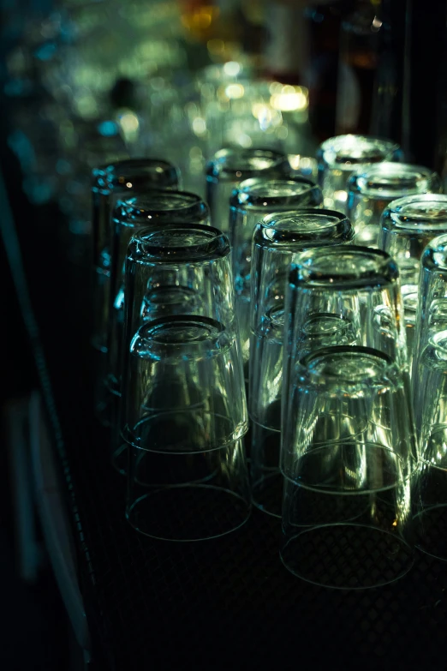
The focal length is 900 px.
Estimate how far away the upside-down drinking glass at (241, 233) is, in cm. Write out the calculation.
Edge pixels: (320, 191), (243, 360)
Real size ≈ 17.4 cm
Size in the image = √((320 − 243)² + (360 − 191)²) = 186 px
Depth = focal length × real size ÷ size in the image = 900 × 17.4 ÷ 186 = 84.2 cm
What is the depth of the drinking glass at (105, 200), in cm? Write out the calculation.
Edge pixels: (107, 163), (103, 423)
Real size ≈ 28.8 cm
Size in the image = √((107 − 103)² + (423 − 163)²) = 260 px
Depth = focal length × real size ÷ size in the image = 900 × 28.8 ÷ 260 = 99.7 cm
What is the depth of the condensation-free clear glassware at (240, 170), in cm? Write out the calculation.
Edge pixels: (212, 225), (285, 155)
Real size ≈ 10.9 cm
Size in the image = √((285 − 212)² + (225 − 155)²) = 101 px
Depth = focal length × real size ÷ size in the image = 900 × 10.9 ÷ 101 = 97.1 cm
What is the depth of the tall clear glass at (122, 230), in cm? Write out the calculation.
Edge pixels: (206, 204), (113, 461)
Real size ≈ 26.3 cm
Size in the image = √((206 − 113)² + (461 − 204)²) = 273 px
Depth = focal length × real size ÷ size in the image = 900 × 26.3 ÷ 273 = 86.7 cm
